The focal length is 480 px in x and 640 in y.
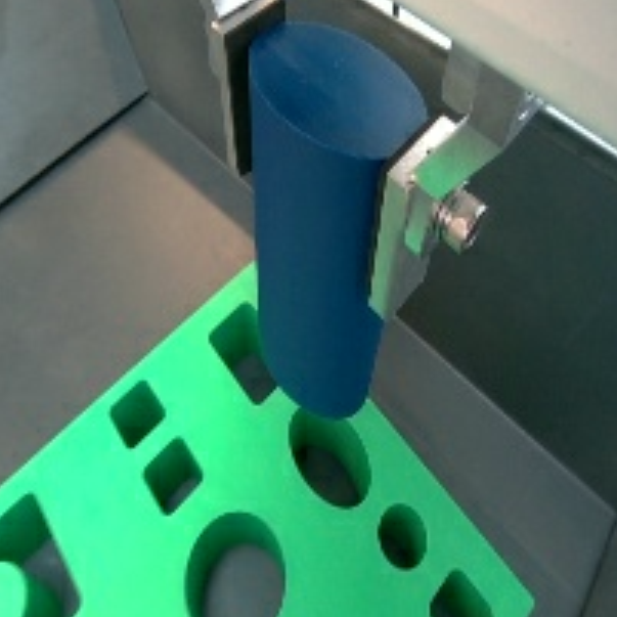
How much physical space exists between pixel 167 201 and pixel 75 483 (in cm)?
22.0

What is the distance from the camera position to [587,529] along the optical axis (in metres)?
0.32

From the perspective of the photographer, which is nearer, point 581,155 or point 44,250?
point 581,155

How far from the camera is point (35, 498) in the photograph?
0.889 feet

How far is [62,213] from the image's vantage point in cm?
42.2

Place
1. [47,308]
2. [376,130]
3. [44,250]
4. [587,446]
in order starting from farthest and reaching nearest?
[44,250] → [47,308] → [587,446] → [376,130]

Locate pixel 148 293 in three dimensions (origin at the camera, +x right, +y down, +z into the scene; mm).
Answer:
(-130, -9, 387)

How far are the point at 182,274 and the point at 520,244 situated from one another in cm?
25.6

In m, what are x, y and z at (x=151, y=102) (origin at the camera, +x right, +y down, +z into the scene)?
(-0.162, -0.160, 0.489)

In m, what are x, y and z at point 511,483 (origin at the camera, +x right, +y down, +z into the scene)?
(0.138, 0.089, 0.328)

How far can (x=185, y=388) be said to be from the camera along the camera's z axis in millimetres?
296

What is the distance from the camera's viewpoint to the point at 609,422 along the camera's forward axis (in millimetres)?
304

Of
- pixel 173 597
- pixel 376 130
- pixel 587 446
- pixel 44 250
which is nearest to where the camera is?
pixel 376 130

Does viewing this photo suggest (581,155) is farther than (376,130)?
Yes

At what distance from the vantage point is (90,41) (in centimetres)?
46.2

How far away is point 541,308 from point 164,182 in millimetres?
325

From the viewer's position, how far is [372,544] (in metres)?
0.26

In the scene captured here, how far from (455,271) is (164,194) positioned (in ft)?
0.85

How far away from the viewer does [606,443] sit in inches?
12.20

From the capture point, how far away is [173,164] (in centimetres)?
45.1

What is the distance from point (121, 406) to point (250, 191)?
200mm

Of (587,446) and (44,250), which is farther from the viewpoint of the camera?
(44,250)

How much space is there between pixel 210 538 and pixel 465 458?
17.7 centimetres
